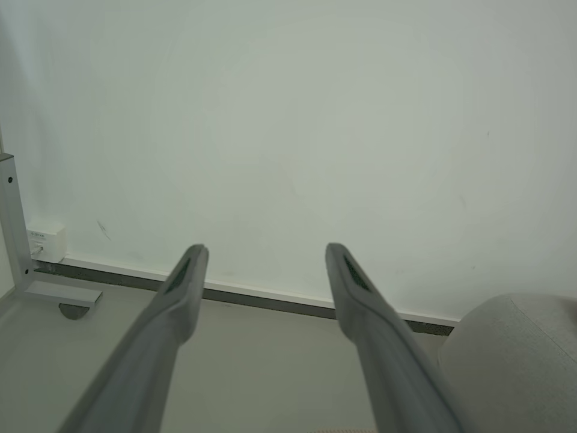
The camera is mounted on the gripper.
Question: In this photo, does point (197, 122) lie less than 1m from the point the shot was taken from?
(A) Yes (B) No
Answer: A

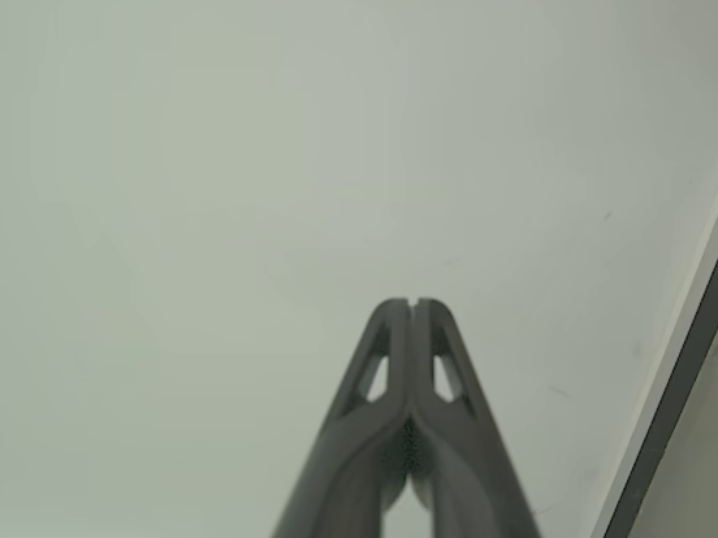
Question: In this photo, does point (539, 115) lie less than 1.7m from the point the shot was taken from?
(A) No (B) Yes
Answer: B

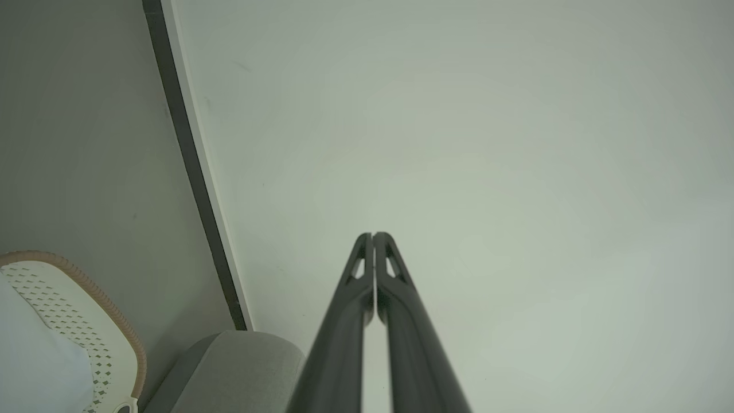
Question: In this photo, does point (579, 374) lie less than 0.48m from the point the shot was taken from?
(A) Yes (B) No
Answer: B

